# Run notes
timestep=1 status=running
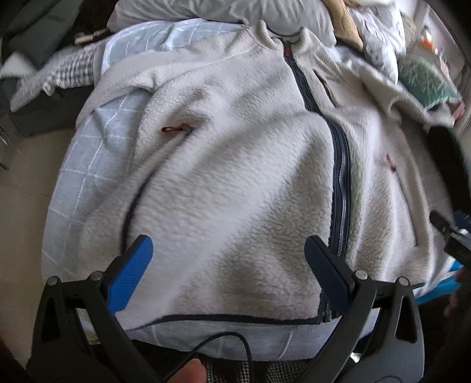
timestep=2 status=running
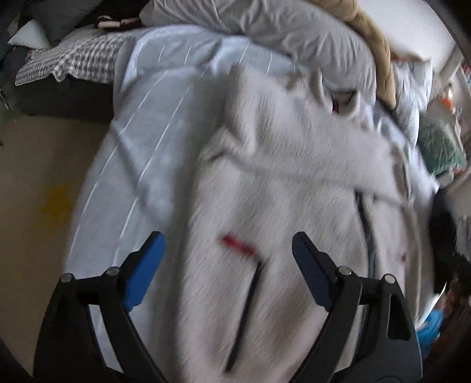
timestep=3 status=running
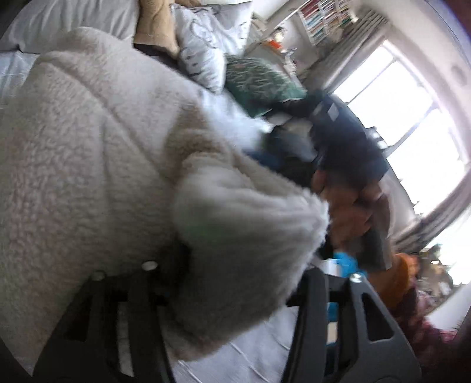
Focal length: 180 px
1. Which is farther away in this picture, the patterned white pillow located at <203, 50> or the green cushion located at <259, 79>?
the green cushion
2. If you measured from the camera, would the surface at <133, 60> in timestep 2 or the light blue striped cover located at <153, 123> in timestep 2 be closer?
the light blue striped cover located at <153, 123> in timestep 2
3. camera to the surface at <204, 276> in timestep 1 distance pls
154 mm
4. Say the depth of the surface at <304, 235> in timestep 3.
68 mm
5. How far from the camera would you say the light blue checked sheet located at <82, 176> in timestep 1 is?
205 mm
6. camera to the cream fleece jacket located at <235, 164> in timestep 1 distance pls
154 mm
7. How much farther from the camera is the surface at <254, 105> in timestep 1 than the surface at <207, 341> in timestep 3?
190 mm
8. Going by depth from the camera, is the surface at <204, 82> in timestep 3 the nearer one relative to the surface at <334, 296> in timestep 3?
no
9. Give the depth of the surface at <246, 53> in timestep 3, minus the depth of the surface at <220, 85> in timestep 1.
798 mm
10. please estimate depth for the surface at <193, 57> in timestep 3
493 mm
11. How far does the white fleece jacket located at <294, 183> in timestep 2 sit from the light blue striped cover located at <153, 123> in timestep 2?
247 mm
